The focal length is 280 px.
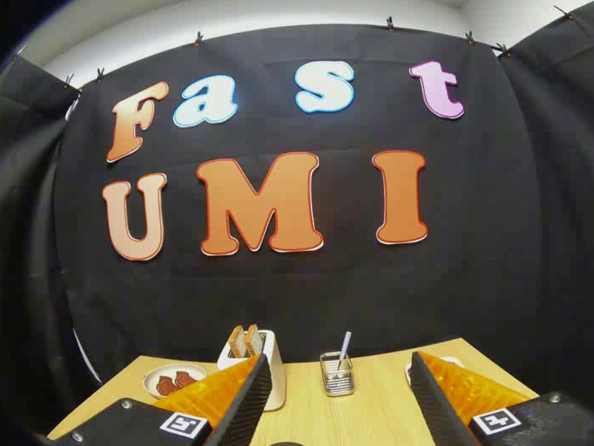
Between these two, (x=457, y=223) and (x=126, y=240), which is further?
(x=126, y=240)

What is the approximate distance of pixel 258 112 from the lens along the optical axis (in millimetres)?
799

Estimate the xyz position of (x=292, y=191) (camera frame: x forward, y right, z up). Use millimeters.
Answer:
(757, -14, 100)

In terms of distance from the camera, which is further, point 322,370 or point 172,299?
point 172,299

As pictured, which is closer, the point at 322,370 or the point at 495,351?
the point at 322,370

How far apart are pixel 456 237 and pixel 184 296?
0.85 m

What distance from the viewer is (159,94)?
33.73 inches

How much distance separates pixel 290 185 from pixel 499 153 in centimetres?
70.4

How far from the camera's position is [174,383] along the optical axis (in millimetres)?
568

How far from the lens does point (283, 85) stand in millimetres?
800

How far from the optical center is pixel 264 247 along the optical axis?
75.9cm

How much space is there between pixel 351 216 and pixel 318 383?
0.52 metres

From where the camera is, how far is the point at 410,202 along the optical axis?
0.73 metres

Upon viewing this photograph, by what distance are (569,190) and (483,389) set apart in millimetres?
979

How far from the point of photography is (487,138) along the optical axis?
0.73 m

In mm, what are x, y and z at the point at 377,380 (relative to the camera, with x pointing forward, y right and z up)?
(560, 186, -448)

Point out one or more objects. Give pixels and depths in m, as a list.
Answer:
- table (375,444): 0.313 m

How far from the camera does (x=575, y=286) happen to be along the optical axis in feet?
1.72
